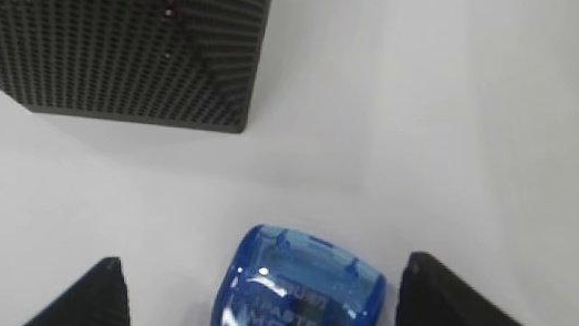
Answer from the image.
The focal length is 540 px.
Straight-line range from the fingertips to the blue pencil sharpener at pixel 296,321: 1.5 cm.
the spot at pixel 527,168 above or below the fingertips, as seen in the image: Above.
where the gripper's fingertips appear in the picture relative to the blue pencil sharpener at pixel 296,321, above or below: Above.
